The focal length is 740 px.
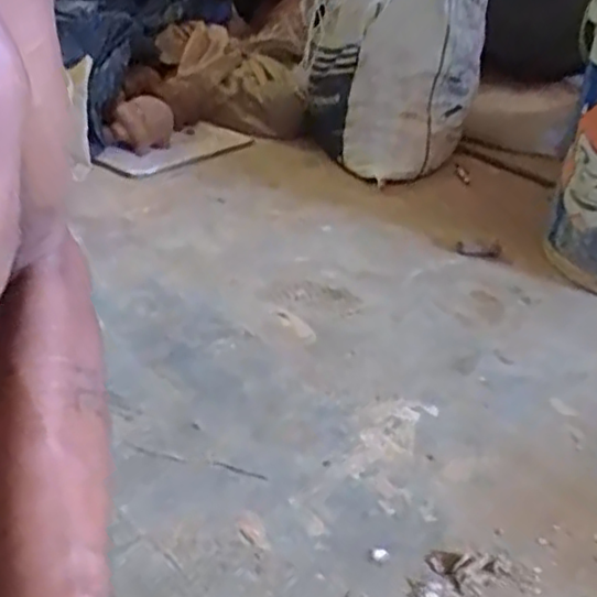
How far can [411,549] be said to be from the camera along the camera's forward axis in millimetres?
546

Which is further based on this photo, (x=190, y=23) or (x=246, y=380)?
(x=190, y=23)

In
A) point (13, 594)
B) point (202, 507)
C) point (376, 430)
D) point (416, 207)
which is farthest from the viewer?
point (416, 207)

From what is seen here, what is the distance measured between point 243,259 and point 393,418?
344mm

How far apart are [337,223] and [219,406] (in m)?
0.465

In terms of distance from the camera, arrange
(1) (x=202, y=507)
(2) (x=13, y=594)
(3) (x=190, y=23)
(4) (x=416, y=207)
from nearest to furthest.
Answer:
(2) (x=13, y=594) → (1) (x=202, y=507) → (4) (x=416, y=207) → (3) (x=190, y=23)

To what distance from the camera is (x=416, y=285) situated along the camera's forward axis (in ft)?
2.954

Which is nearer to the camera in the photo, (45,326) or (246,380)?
(45,326)

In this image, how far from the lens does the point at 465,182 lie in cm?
127.2

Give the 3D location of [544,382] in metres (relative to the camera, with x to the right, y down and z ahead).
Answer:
(0.251, 0.086, 0.757)

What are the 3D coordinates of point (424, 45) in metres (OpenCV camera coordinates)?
(0.198, -0.398, 1.158)

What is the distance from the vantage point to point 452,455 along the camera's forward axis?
0.645 m

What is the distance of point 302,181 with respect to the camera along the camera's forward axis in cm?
119.0

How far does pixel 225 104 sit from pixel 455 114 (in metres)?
0.412

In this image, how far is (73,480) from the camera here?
30.7 cm

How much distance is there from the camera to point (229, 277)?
0.899 m

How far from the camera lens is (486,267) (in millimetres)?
982

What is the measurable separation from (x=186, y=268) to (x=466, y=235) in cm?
39.0

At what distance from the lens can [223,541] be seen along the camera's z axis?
21.01 inches

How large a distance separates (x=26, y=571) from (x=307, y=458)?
0.358m

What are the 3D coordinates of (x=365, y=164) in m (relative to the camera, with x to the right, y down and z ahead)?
(0.110, -0.221, 1.216)

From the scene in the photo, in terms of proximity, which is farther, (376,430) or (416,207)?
(416,207)

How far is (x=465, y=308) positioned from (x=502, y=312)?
2.37 inches
